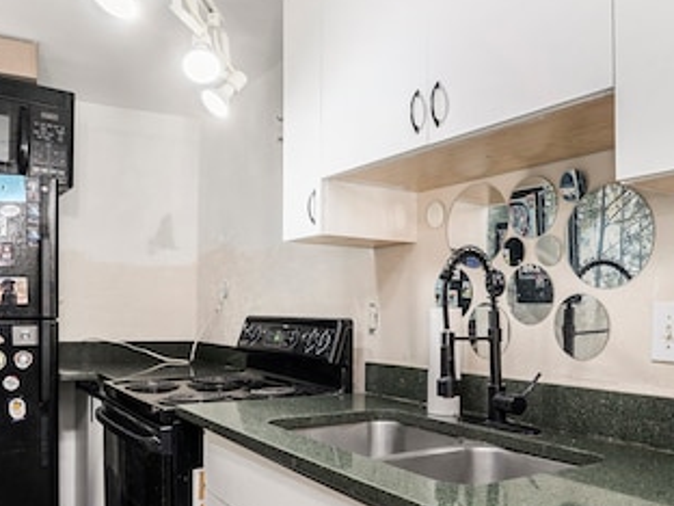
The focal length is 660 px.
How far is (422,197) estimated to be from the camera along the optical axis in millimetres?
2080

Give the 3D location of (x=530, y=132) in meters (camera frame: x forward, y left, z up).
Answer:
(1.38, -0.40, 0.25)

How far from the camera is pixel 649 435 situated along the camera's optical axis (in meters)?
1.34

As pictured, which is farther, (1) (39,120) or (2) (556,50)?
(1) (39,120)

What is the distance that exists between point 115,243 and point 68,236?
0.77ft

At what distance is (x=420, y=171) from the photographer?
180 cm

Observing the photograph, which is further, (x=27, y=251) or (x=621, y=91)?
(x=27, y=251)

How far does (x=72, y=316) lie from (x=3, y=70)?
4.16ft

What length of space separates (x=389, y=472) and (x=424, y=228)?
1.04 metres

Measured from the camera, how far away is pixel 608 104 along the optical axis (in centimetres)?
119

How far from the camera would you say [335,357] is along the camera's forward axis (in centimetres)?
225

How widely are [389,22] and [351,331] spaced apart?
105 centimetres

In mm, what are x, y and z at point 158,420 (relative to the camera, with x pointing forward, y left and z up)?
(1930, 524, -498)

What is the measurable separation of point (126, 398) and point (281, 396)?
1.83 feet

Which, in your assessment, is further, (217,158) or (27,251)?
(217,158)

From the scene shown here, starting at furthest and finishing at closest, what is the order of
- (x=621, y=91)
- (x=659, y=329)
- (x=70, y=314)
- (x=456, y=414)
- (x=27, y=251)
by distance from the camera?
1. (x=70, y=314)
2. (x=27, y=251)
3. (x=456, y=414)
4. (x=659, y=329)
5. (x=621, y=91)

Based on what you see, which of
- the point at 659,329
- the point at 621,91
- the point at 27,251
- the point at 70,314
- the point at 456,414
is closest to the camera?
the point at 621,91

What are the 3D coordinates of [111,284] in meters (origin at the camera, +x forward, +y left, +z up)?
(3.57, 1.20, -0.18)

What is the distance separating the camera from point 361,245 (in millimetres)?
2229

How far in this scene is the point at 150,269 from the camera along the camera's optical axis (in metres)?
3.68

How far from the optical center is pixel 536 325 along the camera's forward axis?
5.40 feet

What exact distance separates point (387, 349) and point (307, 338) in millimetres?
360

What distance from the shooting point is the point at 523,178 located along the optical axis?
171 centimetres
